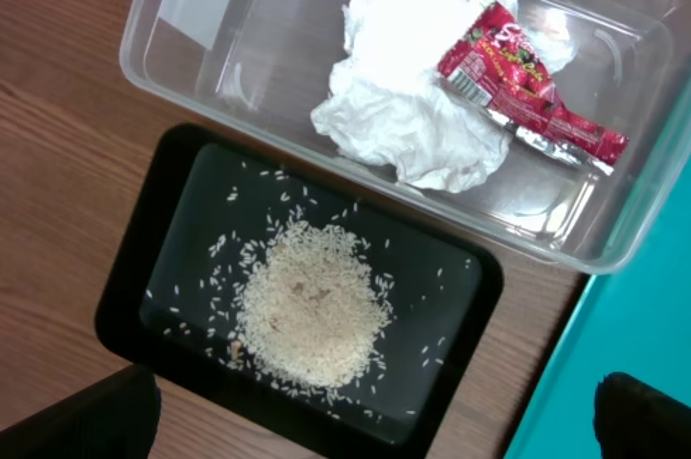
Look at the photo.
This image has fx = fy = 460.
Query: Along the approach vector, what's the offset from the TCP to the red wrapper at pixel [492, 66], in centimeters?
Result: 26.0
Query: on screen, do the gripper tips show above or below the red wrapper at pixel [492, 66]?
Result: below
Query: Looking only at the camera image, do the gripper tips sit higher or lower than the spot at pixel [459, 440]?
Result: higher
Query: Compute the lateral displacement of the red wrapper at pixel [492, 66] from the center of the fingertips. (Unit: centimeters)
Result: 7.7 to the right
